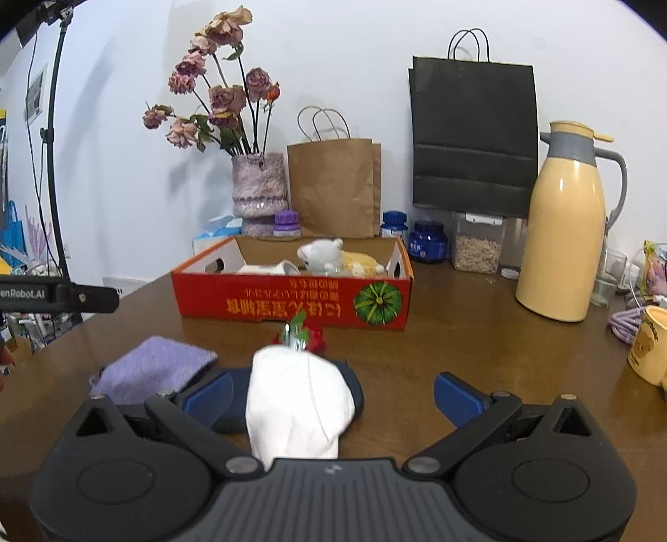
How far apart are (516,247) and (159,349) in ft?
2.416

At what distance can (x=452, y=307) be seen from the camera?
1.489ft

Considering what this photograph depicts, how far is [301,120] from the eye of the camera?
666mm

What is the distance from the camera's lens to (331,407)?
20.4cm

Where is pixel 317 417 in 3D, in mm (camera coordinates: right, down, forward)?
(-11, 77, 195)

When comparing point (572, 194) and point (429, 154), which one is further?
point (429, 154)

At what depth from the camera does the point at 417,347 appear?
0.352m

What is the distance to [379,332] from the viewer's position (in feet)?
1.260

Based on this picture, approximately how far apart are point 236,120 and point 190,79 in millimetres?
194

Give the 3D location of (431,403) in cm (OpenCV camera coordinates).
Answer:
(8.9, 9.4, 26.4)

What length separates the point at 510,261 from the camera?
2.156ft

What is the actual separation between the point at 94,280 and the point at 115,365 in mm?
1293

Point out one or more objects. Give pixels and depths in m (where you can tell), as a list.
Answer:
- cream thermos (562, 233): 0.358 m
- red ornament (298, 333): 0.307 m
- mug (650, 346)
- white sock (296, 400): 0.213 m
- white roll (271, 267)

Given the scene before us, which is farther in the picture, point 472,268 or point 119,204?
point 119,204

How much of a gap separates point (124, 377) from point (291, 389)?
6.92 inches

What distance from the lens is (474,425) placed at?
0.230ft

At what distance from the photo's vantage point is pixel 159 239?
937mm

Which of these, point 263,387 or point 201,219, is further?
point 201,219
